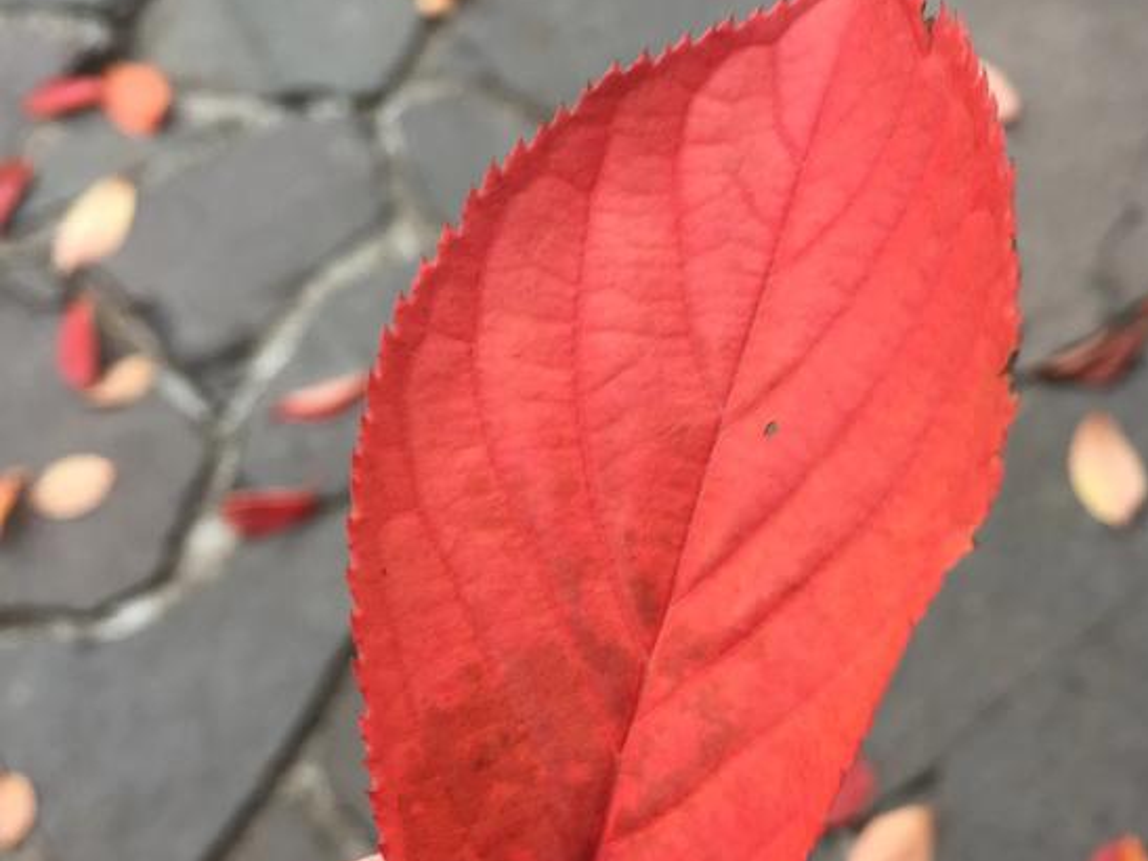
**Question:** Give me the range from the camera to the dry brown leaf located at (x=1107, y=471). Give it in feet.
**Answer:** 4.9

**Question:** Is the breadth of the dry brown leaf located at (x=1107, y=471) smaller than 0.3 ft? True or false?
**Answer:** true

